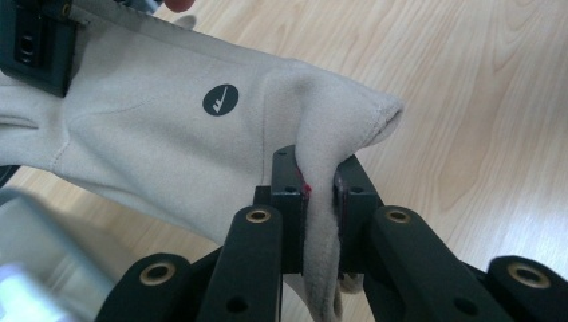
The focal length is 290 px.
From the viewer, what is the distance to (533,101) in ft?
0.696

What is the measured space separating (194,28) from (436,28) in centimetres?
30.5

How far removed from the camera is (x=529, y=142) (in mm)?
200

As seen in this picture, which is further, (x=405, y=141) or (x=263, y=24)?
(x=263, y=24)

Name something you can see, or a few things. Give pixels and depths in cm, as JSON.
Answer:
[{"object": "fabric", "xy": [166, 128], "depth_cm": 14.0}]

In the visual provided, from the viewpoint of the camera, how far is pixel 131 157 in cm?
14.1

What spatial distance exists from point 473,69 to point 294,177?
0.232 meters

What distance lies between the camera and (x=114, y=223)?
288mm

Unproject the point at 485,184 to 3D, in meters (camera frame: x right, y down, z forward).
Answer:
(0.138, 0.016, 0.197)

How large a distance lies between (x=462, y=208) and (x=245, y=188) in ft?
0.509

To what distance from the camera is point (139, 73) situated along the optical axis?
152 millimetres

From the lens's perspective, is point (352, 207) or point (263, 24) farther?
point (263, 24)

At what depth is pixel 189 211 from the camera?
129 mm

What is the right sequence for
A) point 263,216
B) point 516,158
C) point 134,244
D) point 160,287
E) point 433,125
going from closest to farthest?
point 160,287
point 263,216
point 516,158
point 433,125
point 134,244

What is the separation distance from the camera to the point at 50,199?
1.107 feet

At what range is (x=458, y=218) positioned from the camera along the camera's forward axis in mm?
193

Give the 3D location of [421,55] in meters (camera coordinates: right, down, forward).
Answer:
(0.124, -0.096, 0.262)

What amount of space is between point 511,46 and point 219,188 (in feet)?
0.868
